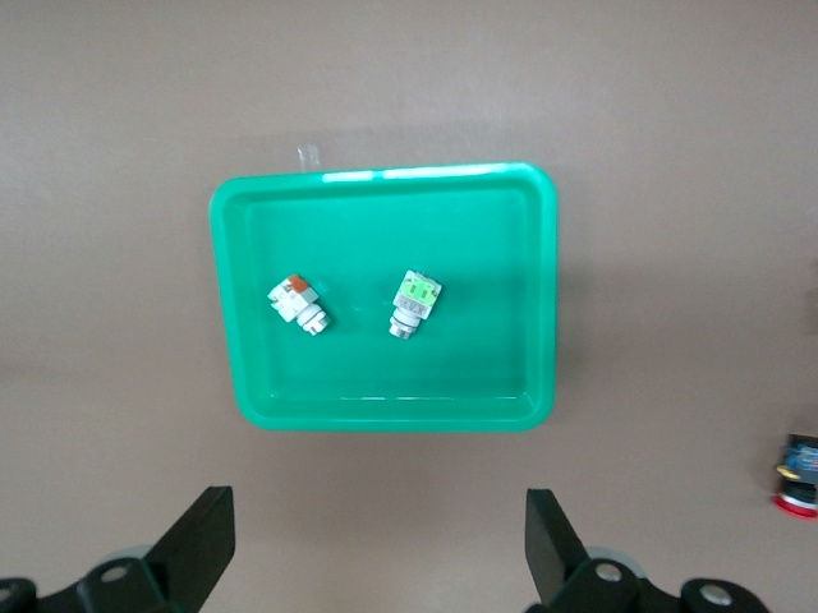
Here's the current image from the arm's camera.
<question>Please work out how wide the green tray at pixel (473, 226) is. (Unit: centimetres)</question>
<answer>32.7 cm.</answer>
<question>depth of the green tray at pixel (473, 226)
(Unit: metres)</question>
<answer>0.485 m.</answer>
